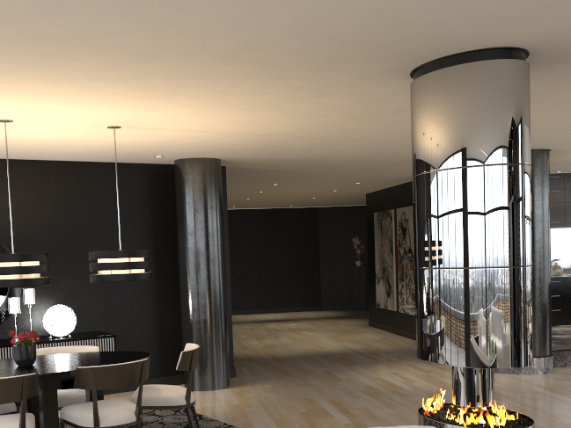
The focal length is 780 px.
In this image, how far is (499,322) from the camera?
4.47 metres

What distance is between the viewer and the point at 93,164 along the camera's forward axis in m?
9.15

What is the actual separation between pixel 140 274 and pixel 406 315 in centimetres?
805

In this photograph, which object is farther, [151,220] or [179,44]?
[151,220]

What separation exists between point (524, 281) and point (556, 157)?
6.50 meters

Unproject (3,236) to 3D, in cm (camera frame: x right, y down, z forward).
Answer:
(-308, 26, 855)

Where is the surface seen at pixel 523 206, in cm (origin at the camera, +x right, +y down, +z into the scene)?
(138, -4, 453)

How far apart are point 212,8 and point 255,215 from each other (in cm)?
1661

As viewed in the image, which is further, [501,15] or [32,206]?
[32,206]

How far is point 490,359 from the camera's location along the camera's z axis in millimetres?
4472

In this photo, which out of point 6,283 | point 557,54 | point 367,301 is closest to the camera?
point 557,54

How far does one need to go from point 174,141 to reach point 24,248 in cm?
230

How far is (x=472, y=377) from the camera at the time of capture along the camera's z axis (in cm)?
474

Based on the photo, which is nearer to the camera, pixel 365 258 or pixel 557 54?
pixel 557 54

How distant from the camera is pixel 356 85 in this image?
5.45m

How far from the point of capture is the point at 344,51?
4515 millimetres

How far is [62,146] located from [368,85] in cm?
366

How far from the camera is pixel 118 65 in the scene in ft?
15.3

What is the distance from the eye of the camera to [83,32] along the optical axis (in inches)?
157

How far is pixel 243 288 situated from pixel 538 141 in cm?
1225

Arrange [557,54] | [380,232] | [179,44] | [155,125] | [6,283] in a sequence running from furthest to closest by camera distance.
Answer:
1. [380,232]
2. [155,125]
3. [6,283]
4. [557,54]
5. [179,44]

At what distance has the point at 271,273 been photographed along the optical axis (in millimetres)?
20233

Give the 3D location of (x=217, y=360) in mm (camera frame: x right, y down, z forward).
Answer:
(-804, 1738, 9081)
